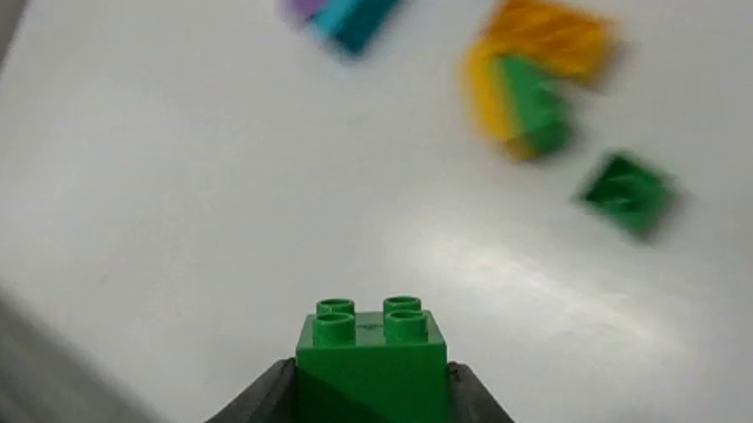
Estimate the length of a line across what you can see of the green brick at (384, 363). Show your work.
Real size ≈ 3.2 cm
Endpoints: (296, 367), (446, 361)
Size in the image = sqrt((446 - 296)^2 + (367 - 361)^2) = 150 px
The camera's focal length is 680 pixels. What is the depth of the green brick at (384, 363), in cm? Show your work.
Distance = focal length * real size / size in the image = 680 * 3.2 / 150 = 14.5 cm
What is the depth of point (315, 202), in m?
0.432
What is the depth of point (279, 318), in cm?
43.1
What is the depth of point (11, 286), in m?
0.582
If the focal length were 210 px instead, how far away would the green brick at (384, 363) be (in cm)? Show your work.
Distance = focal length * real size / size in the image = 210 * 3.2 / 150 = 4.5 cm
